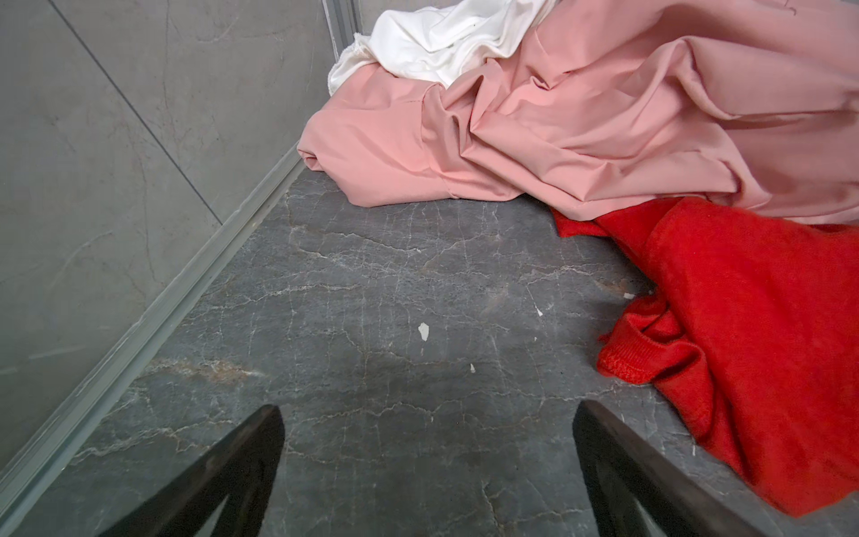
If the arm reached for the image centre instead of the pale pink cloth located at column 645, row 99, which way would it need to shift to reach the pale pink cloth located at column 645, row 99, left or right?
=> right
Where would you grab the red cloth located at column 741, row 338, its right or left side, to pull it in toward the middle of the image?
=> left
